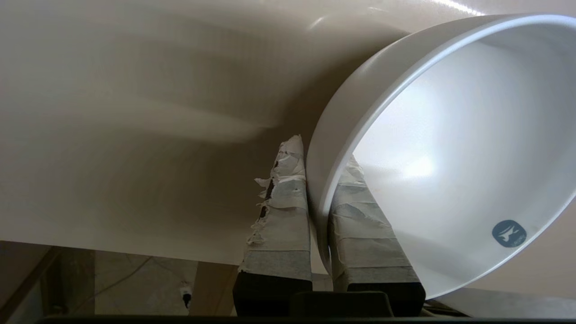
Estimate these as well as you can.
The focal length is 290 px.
depth at the spot at pixel (x=21, y=265) (meters): 0.73
depth at the spot at pixel (x=147, y=284) (meters): 1.39
the spot at pixel (x=112, y=261) farther than the spot at pixel (x=39, y=255) by (meters): 0.51
the spot at pixel (x=112, y=288)–the spot at pixel (x=39, y=255) distance (meters): 0.69
sensor-to-spot at pixel (x=112, y=288) distance (meters): 1.38
point-to-point distance the spot at pixel (x=86, y=304)–the spot at pixel (x=21, y=265) (meters): 0.84
lens-to-spot at pixel (x=63, y=302) distance (meters): 1.33
camera-to-spot at pixel (x=86, y=304) distance (meters): 1.39
